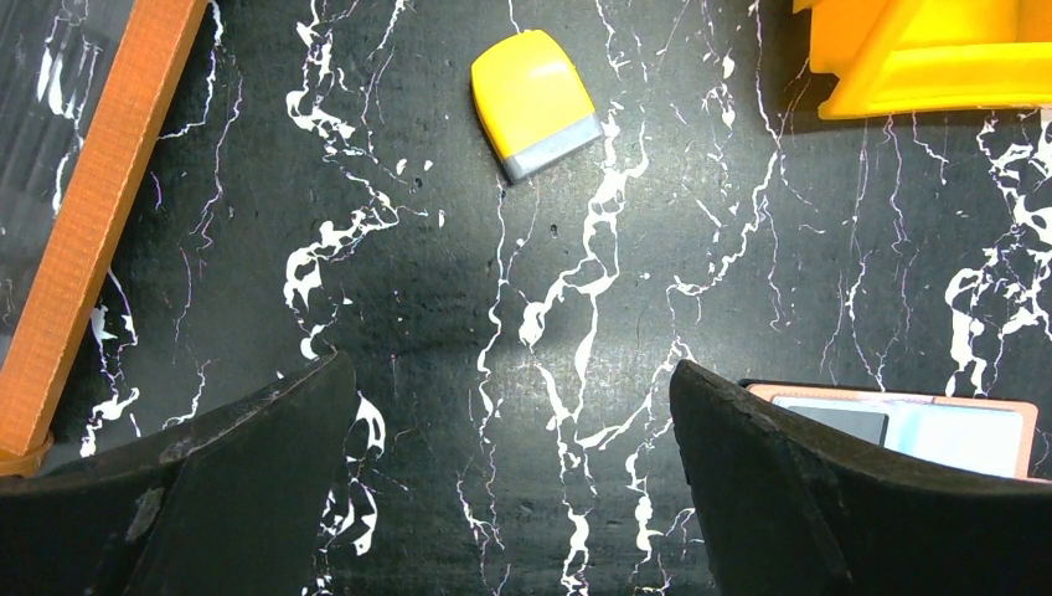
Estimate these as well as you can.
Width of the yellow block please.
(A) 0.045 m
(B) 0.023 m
(A) 0.045 m
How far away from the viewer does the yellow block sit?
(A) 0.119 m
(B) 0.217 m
(B) 0.217 m
